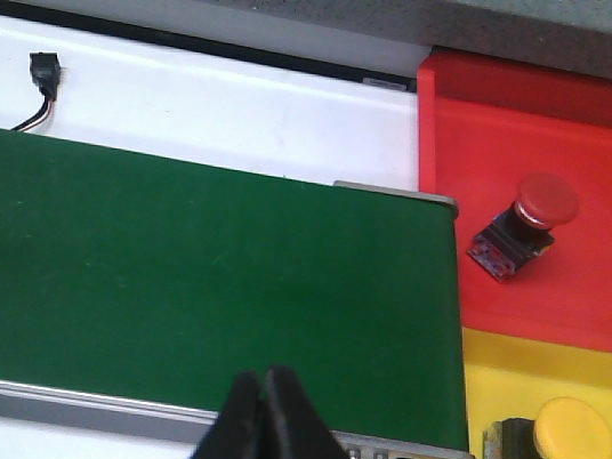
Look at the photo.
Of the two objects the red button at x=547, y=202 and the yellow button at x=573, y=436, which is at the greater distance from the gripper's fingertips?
the red button
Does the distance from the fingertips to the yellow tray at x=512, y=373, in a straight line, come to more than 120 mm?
yep
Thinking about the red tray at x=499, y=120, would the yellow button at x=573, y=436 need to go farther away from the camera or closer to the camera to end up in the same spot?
farther
